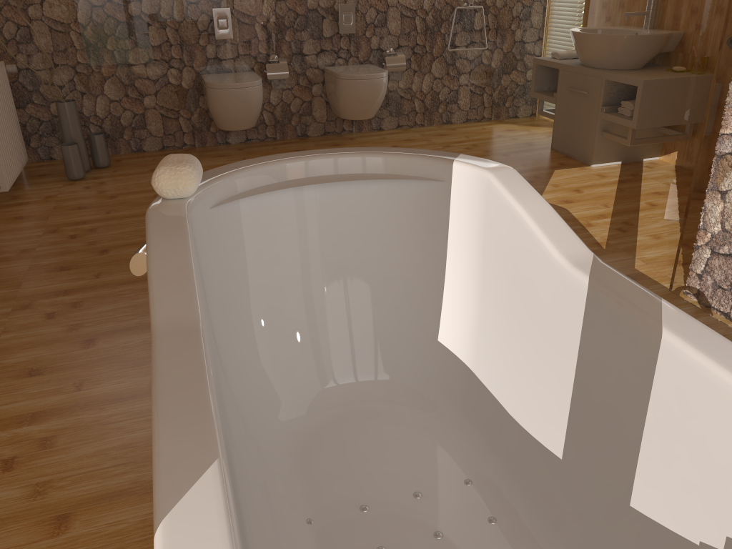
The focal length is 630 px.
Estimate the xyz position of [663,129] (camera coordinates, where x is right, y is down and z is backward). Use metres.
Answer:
(1.85, -0.91, -3.95)

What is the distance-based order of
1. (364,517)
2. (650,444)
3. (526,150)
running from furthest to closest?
(526,150)
(364,517)
(650,444)

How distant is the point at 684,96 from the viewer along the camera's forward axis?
3.57 metres

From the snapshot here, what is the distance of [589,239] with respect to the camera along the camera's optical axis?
2.91 metres

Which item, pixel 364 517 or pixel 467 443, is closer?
pixel 364 517

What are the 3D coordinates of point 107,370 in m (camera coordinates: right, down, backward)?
(-0.82, 0.31, -2.02)

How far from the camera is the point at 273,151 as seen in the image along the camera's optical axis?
449 cm

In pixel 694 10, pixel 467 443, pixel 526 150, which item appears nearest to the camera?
pixel 467 443

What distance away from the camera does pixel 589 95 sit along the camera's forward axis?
12.8ft

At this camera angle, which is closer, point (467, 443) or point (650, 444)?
point (650, 444)

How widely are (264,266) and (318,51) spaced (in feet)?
11.0

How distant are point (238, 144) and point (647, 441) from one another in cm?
407

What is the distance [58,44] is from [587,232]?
347 cm

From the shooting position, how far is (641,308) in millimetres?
1094

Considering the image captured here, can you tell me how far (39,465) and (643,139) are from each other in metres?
3.45

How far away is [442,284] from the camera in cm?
172

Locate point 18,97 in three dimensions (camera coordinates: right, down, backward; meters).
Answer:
(-2.27, -1.16, -4.15)

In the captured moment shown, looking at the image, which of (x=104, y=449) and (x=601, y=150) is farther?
(x=601, y=150)

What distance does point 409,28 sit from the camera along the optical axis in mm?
4729

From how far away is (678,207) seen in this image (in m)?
3.02

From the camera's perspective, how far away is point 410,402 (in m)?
1.74

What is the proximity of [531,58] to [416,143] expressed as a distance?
52.9 inches

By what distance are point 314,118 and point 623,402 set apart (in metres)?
4.01
